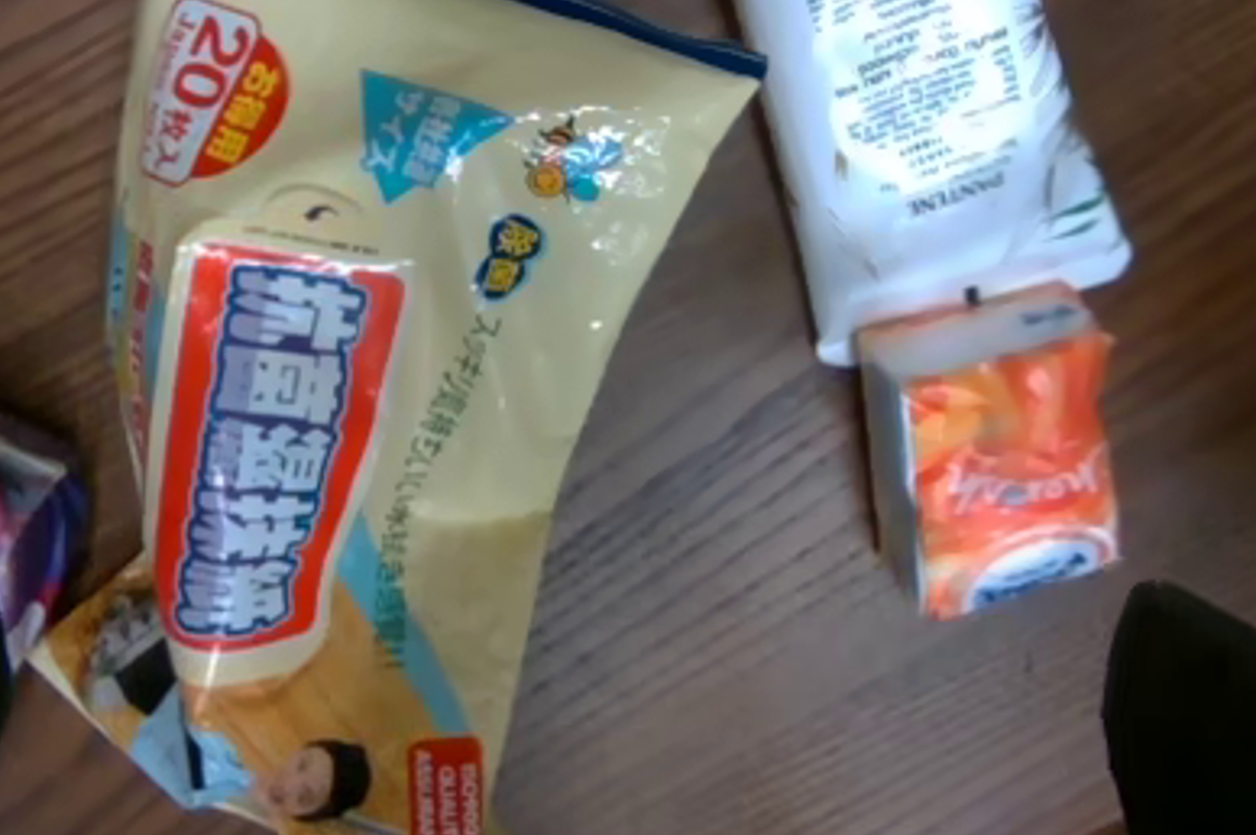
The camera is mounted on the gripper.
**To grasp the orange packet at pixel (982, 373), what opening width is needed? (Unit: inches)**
2.0

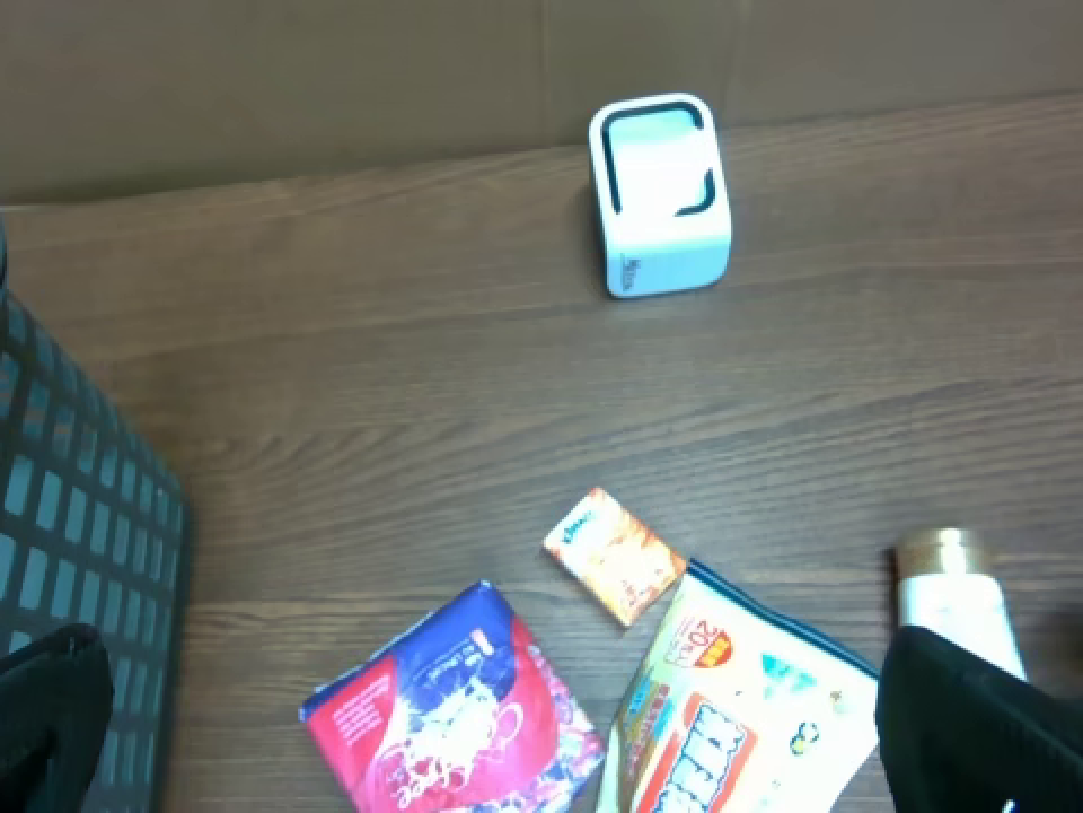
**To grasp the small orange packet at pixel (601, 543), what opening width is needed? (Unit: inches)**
2.9

